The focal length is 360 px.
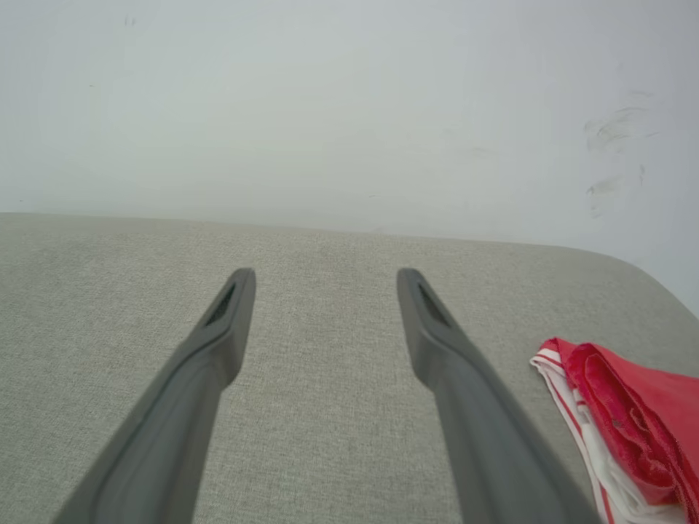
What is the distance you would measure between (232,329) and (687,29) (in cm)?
68.9

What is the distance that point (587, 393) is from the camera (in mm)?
258

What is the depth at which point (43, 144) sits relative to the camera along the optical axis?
2.054 ft

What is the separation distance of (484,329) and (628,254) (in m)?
0.504

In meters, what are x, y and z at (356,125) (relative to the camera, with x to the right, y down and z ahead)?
(0.010, -0.218, 0.568)

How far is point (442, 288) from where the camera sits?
14.72 inches

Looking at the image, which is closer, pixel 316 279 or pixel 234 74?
pixel 316 279

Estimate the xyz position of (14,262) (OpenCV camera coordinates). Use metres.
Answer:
(-0.396, 0.001, 0.381)

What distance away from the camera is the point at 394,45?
0.504m

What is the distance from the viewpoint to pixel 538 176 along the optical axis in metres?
0.596

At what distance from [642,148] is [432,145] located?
313mm

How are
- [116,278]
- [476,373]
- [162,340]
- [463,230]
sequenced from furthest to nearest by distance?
1. [463,230]
2. [116,278]
3. [162,340]
4. [476,373]

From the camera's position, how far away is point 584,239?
0.650m

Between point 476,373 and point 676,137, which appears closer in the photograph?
point 476,373

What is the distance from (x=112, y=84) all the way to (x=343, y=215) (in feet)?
1.482

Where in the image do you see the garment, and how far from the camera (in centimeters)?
(672, 429), 20.3 centimeters

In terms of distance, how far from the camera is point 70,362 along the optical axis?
0.877ft

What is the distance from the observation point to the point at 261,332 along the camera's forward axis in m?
0.305
